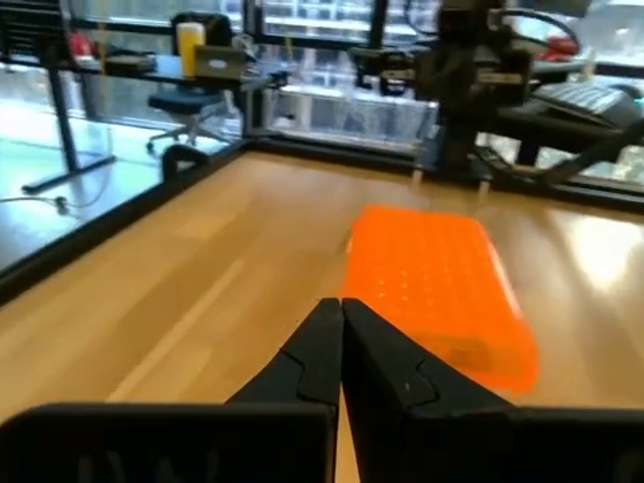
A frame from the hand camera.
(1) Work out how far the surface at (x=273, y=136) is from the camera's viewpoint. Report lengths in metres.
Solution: 0.828 metres.
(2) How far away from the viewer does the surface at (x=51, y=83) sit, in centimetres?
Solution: 260.4 centimetres.
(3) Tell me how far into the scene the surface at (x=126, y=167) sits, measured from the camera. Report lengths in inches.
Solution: 124.2 inches.
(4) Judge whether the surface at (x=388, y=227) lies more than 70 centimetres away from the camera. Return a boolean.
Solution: False
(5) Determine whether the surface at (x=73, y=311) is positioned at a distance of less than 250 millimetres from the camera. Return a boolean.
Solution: False
